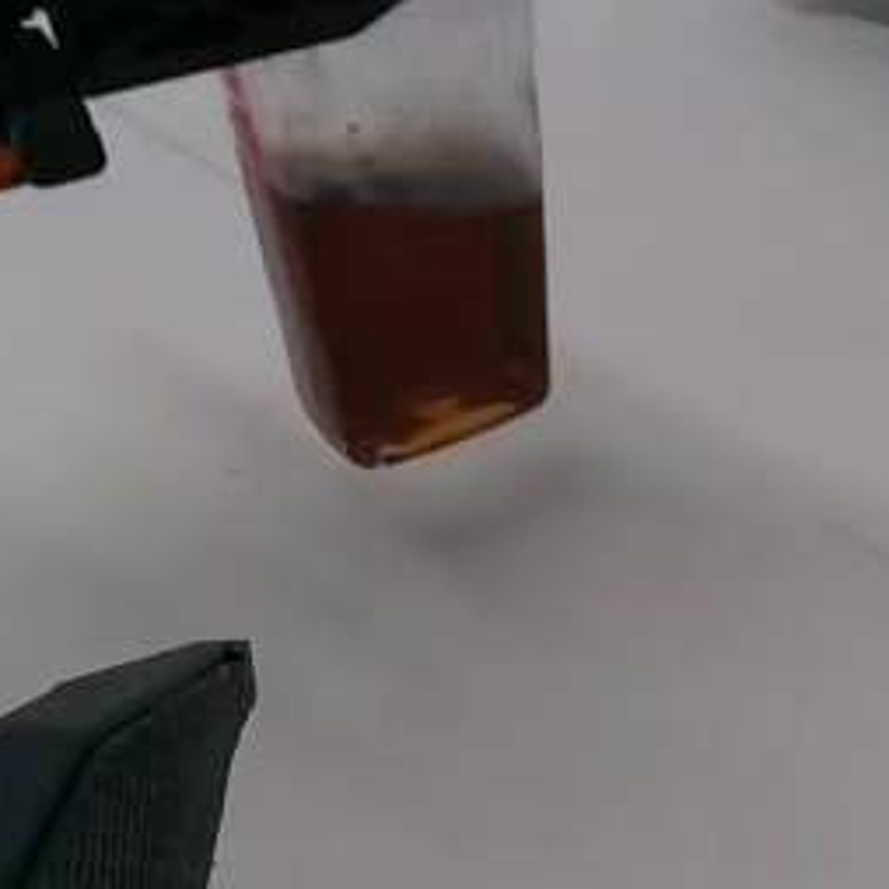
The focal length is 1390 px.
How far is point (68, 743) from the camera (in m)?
0.076
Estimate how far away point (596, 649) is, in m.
0.312
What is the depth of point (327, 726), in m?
0.297
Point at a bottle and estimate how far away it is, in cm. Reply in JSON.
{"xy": [453, 362], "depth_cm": 33.2}
